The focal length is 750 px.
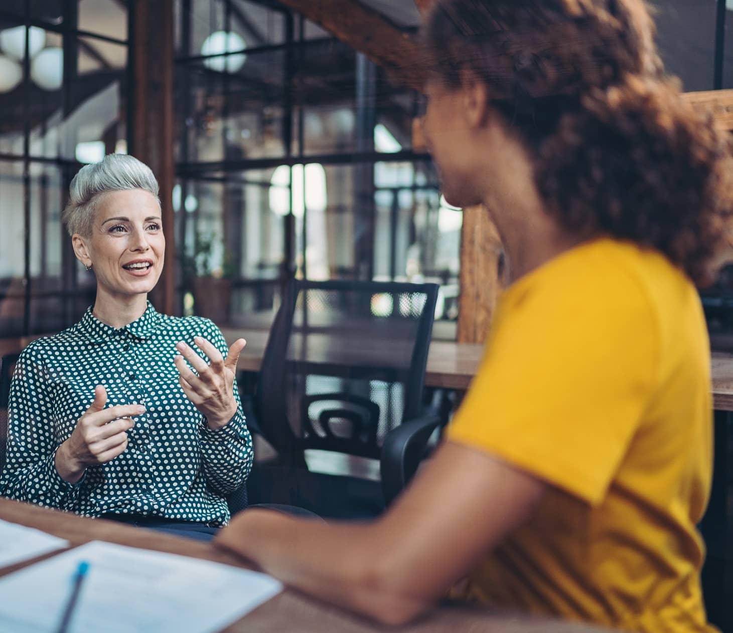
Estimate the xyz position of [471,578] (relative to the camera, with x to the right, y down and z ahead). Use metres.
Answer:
(0.10, 0.25, 0.72)

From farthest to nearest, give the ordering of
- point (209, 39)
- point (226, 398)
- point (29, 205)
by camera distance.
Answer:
point (209, 39), point (29, 205), point (226, 398)

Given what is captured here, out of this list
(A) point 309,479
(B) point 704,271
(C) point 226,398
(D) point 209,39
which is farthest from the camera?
(D) point 209,39

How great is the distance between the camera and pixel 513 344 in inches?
22.5

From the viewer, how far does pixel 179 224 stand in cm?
584

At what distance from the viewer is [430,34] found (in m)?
0.83

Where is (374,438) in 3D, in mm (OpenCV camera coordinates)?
(21, 336, 2055)

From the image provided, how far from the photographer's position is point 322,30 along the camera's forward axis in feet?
15.9

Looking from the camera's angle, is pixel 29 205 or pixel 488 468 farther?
pixel 29 205

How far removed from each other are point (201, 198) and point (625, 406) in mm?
5988

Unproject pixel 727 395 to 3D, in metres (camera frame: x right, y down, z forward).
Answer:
(0.95, 0.21, 1.97)

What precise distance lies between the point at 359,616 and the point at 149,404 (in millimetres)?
861

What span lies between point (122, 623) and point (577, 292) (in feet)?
1.52

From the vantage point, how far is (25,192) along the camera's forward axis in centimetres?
423

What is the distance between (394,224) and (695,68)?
607 cm

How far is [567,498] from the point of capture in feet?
1.97

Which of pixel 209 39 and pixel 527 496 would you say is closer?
pixel 527 496

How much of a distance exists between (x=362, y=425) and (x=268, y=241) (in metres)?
5.96

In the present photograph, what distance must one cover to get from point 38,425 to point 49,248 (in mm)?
3760

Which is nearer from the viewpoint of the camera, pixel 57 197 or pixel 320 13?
pixel 320 13

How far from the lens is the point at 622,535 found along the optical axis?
0.65 meters

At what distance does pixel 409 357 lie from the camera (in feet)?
6.61

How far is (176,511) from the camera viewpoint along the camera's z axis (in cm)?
134
